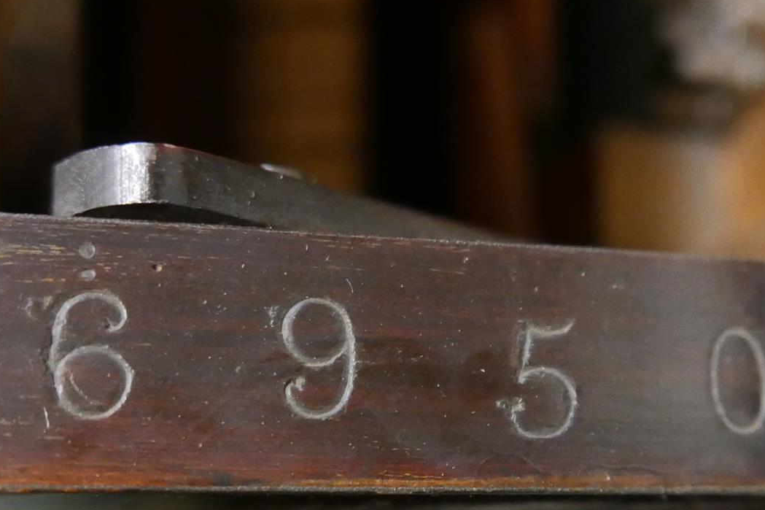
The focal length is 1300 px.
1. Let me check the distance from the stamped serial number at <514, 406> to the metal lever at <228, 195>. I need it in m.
Roughly 0.018m.
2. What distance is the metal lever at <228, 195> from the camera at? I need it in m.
Roughly 0.065m.
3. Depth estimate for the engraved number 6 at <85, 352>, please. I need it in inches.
Roughly 2.4in.
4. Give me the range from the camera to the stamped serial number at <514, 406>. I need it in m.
Roughly 0.067m.
